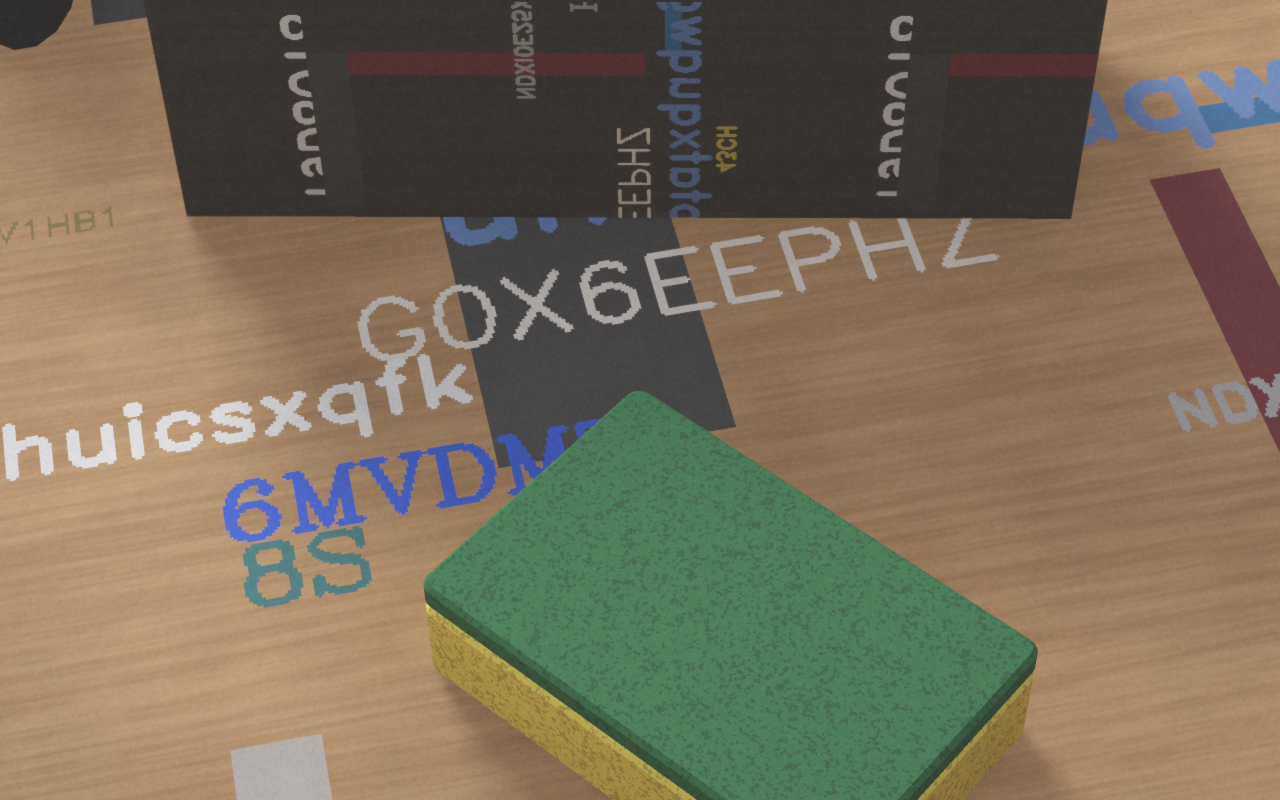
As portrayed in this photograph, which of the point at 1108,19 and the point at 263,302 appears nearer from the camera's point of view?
the point at 263,302

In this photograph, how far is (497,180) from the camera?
0.567 m

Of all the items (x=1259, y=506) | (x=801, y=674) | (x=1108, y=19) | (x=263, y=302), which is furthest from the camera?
(x=1108, y=19)

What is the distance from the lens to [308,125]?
1.820 ft

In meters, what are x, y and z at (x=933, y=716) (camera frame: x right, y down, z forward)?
(0.051, 0.055, 0.460)

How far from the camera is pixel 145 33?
61.5cm

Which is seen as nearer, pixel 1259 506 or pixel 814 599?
pixel 814 599

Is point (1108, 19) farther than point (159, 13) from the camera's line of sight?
Yes

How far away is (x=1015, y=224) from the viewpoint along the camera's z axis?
0.574 meters

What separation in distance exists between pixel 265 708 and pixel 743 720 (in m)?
0.095

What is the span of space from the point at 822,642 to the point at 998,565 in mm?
59

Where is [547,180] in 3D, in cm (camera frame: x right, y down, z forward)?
(-2.0, -4.7, 56.6)

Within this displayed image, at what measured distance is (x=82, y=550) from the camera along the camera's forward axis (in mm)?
520

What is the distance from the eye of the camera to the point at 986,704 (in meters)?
0.462

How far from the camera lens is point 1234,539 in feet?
1.702

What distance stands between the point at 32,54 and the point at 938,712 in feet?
0.912

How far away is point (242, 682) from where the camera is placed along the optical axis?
0.499m

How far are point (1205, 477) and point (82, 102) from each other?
26.3 cm

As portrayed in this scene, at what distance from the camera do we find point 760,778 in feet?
1.485

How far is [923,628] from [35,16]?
0.188 metres

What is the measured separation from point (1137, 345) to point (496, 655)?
0.522 ft

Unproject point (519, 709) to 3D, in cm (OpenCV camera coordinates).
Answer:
(-2.2, 5.6, 48.3)

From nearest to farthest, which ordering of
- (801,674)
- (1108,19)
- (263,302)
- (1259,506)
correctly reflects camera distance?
(801,674) < (1259,506) < (263,302) < (1108,19)
